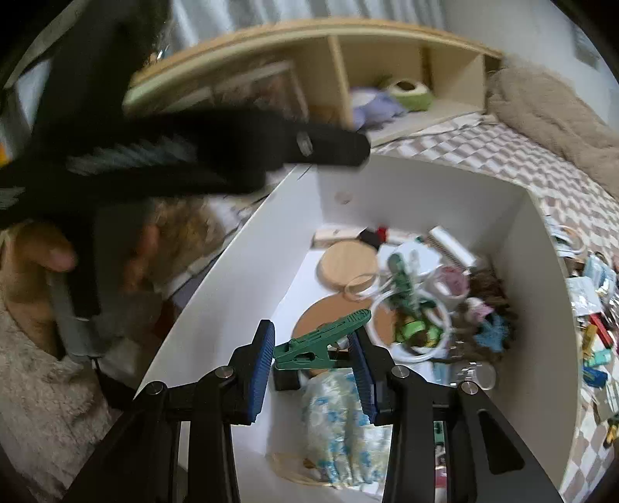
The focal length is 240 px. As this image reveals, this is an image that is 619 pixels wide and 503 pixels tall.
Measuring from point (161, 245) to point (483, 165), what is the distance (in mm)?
609

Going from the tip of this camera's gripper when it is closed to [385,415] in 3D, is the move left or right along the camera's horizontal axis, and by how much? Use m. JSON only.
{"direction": "right", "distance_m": 0.023}

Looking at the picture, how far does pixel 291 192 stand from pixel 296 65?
1.204ft

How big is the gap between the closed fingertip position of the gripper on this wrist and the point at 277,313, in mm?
136

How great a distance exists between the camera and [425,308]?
0.215 metres

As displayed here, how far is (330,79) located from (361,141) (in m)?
0.407

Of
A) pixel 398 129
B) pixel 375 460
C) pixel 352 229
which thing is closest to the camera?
pixel 375 460

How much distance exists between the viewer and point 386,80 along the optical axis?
0.577 m

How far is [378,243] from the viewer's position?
0.907ft

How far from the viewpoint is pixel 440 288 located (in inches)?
8.62

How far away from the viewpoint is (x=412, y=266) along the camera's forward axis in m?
0.247

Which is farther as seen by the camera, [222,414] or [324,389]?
[324,389]

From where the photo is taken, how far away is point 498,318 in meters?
0.167

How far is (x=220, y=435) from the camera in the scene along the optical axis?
4.9 centimetres

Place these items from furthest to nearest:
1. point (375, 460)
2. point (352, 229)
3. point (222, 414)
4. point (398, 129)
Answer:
1. point (398, 129)
2. point (352, 229)
3. point (375, 460)
4. point (222, 414)

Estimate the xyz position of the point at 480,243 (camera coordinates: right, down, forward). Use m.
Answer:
(0.219, -0.029, 0.253)

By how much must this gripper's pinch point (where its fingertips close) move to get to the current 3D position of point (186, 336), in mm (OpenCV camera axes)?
(-84, 9, 9)

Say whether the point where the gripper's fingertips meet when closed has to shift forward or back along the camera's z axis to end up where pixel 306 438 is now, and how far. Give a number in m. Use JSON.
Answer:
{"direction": "forward", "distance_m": 0.026}

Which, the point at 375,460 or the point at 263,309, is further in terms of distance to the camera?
the point at 263,309

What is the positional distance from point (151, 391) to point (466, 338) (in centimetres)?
22.3

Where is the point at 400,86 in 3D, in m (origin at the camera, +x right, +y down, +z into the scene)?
(0.275, -0.553, 0.543)

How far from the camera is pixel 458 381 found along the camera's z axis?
155 mm

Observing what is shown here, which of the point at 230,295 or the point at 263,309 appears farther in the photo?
the point at 263,309

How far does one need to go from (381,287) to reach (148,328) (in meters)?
0.357

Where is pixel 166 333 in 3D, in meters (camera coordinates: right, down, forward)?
(-0.245, 0.113, 0.339)

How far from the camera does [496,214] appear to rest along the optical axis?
215 mm

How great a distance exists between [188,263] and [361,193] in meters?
0.229
